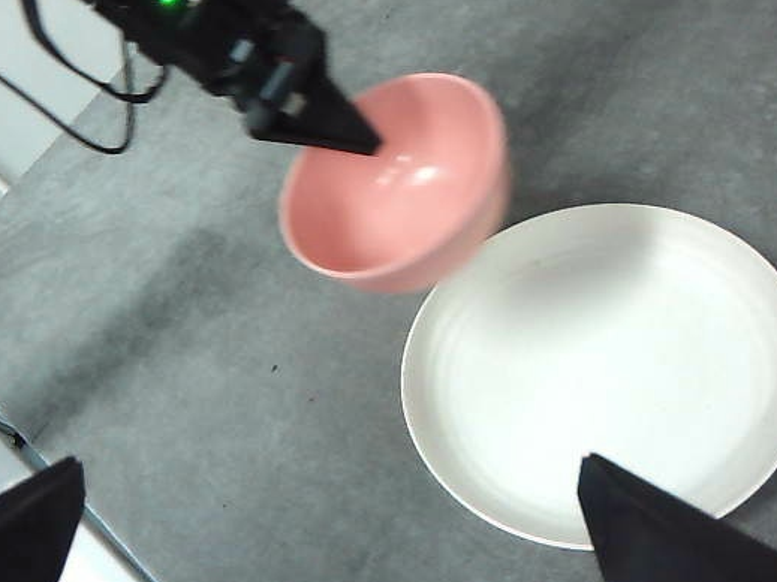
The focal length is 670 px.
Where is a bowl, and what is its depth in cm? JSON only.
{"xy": [398, 183], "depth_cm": 40.8}
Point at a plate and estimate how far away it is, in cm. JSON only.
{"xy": [602, 371], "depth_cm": 36.5}
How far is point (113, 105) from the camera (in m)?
0.78
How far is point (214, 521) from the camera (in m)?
0.43
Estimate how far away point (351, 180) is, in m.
0.41
